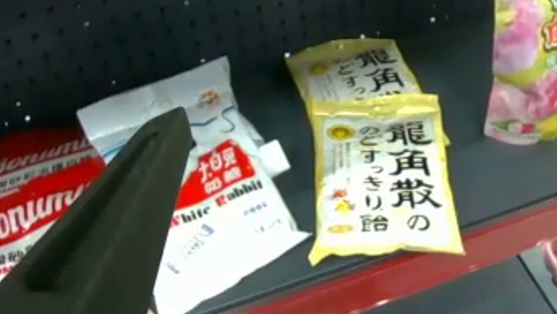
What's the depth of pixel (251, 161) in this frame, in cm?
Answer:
Approximately 48.9cm.
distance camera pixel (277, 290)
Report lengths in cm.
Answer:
About 44.8cm from the camera.
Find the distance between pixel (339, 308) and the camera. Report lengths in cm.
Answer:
Depth: 46.1cm.
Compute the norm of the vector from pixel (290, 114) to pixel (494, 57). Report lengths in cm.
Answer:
Roughly 22.1cm.
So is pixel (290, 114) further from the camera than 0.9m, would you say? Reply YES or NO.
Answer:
NO
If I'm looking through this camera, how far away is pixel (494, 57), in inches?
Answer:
It's 18.2in away.
